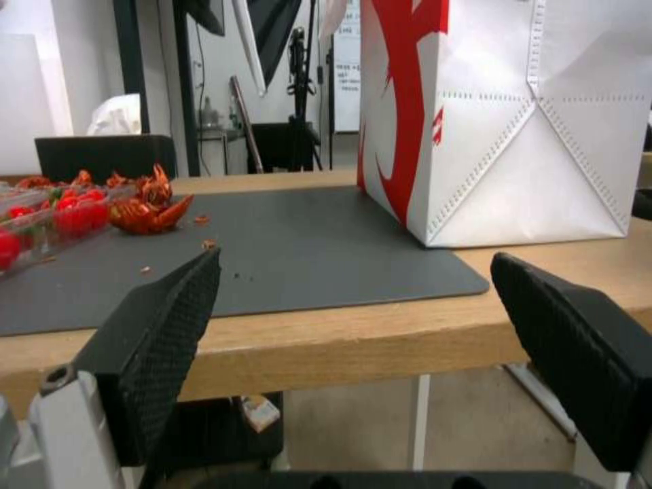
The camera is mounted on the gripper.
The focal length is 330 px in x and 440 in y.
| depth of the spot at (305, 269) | 24 cm. |
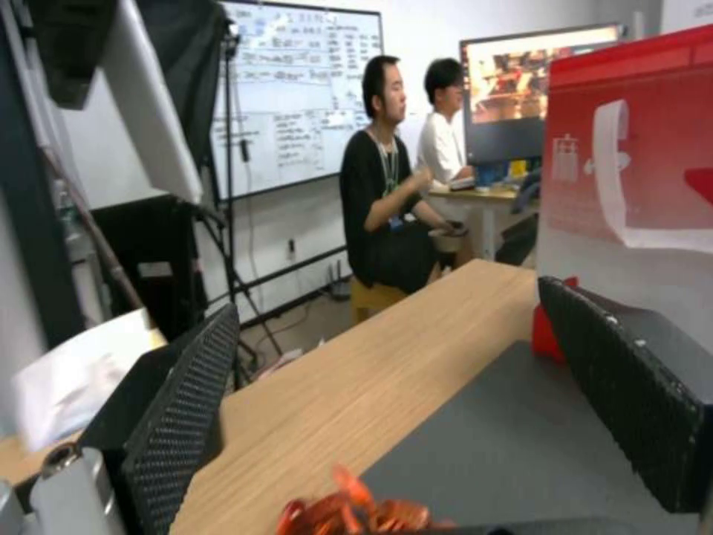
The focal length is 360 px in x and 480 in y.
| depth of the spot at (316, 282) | 299 cm. |
